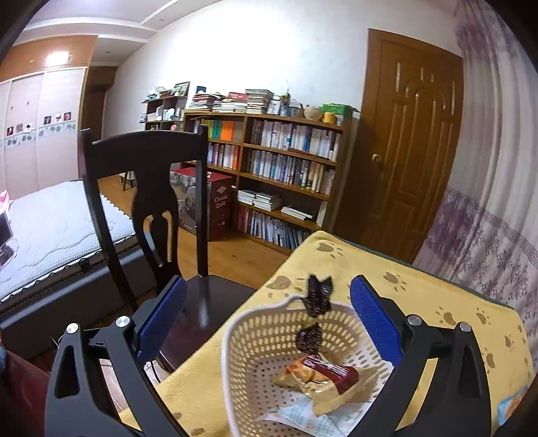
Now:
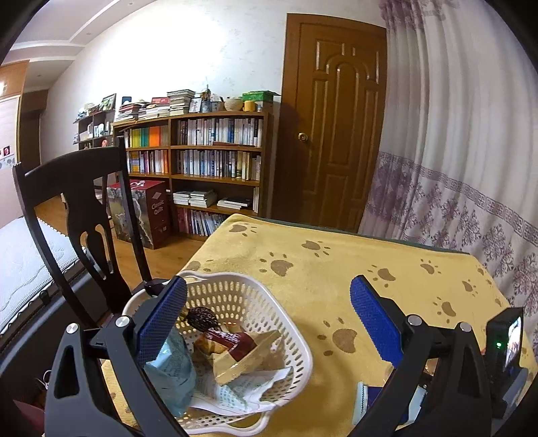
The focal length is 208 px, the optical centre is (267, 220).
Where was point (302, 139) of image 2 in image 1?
[376, 160]
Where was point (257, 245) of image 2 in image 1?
[343, 269]
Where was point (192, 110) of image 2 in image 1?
[270, 111]
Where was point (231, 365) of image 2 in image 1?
[333, 397]
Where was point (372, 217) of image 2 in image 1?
[430, 252]
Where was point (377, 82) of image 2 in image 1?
[452, 114]
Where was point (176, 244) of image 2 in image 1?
[231, 241]
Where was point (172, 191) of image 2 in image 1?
[237, 188]
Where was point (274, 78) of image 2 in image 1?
[354, 93]
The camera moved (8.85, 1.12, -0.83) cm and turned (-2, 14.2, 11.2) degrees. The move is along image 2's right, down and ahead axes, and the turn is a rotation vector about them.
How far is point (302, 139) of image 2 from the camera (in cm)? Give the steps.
In image 1: (376, 160)
Lens distortion: too large to triangulate
Estimated depth ≈ 152.7 cm
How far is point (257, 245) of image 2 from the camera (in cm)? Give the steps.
In image 1: (343, 269)
Lens distortion: too large to triangulate
Estimated depth ≈ 41.5 cm
